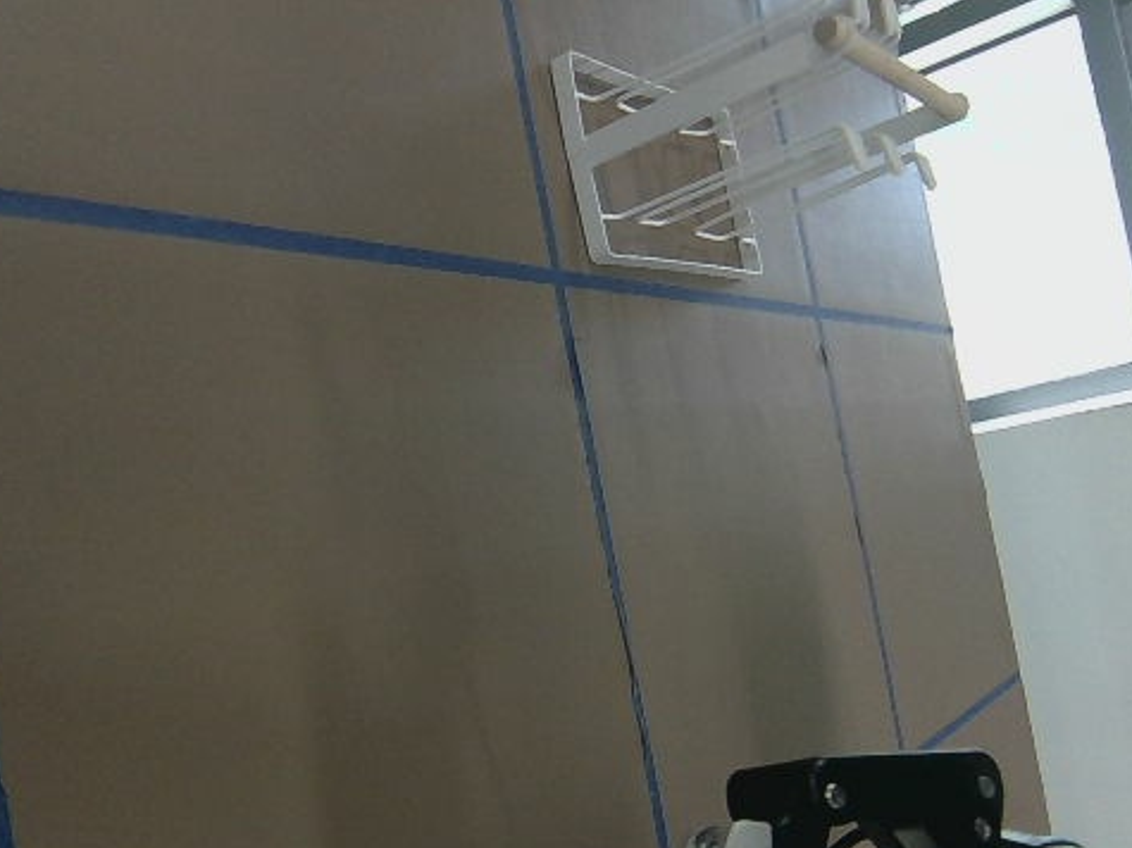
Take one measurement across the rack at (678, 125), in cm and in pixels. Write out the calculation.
Actual size ≈ 20.8 cm
Edges: (575, 194), (913, 69)
Size in pixels = sqrt((913 - 575)^2 + (194 - 69)^2) = 360 px
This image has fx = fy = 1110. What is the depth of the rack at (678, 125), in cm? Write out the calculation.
Depth = focal length * actual size / size in pixels = 1110 * 20.8 / 360 = 64.1 cm
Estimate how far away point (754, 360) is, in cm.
85.6
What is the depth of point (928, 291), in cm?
122.2
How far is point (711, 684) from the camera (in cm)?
72.7
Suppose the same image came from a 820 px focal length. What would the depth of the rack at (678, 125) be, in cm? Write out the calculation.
Depth = focal length * actual size / size in pixels = 820 * 20.8 / 360 = 47.4 cm
